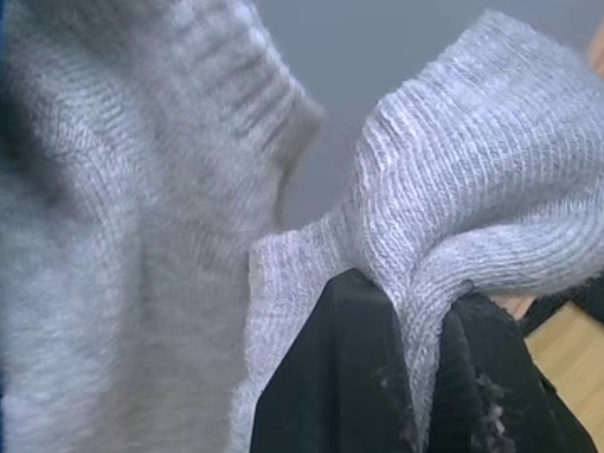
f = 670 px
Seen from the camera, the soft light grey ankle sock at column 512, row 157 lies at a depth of 93 mm.
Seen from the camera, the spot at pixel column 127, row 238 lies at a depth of 121 mm.
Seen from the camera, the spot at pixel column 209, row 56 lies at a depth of 122 mm.
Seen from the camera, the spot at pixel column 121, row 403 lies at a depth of 132 mm.
